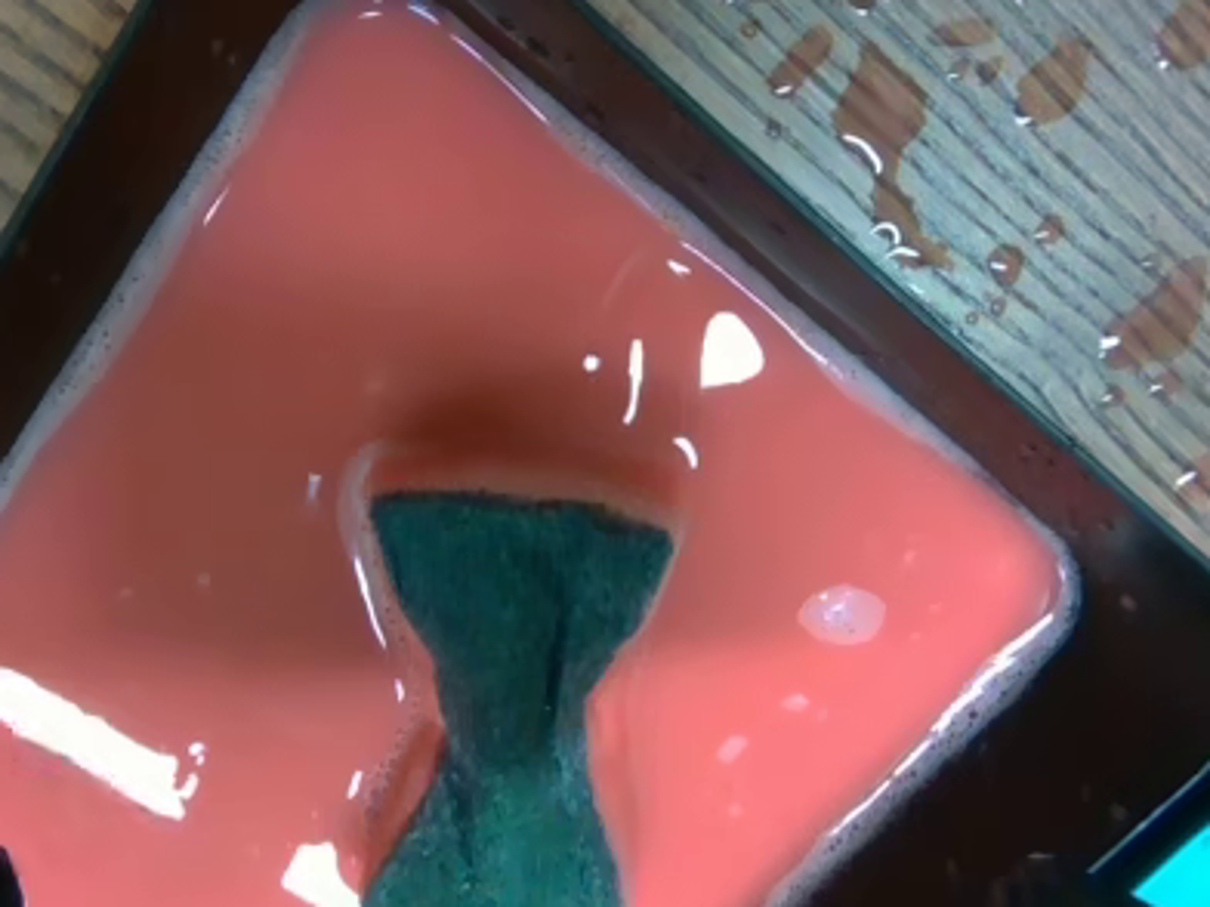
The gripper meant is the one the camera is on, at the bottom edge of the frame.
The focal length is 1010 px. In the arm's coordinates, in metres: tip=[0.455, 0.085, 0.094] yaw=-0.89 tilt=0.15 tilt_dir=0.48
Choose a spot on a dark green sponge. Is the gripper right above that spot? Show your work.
Dark green sponge: pixel (504, 729)
Going straight down, the gripper lands at: (492, 626)
Gap right in the picture: about 0.001 m
Gap up in the picture: about -0.019 m
Picture right, in the arm's axes = (cos(yaw), sin(yaw)) = (cos(-0.89), sin(-0.89)) = (0.629, -0.777)
Picture up, in the arm's axes = (-sin(yaw), cos(yaw)) = (0.777, 0.629)
Move = gap right * picture right + gap up * picture up = 0.001 * (0.629, -0.777) + (-0.019) * (0.777, 0.629) = (-0.014, -0.013) m
New position = tip + move = (0.455, 0.085) + (-0.014, -0.013) = (0.441, 0.072) m
Distance to move = sqrt((-0.014)^2 + (-0.013)^2) = 0.019 m
Lined up (within 0.02 m)? 0.019 < 0.02, so yes
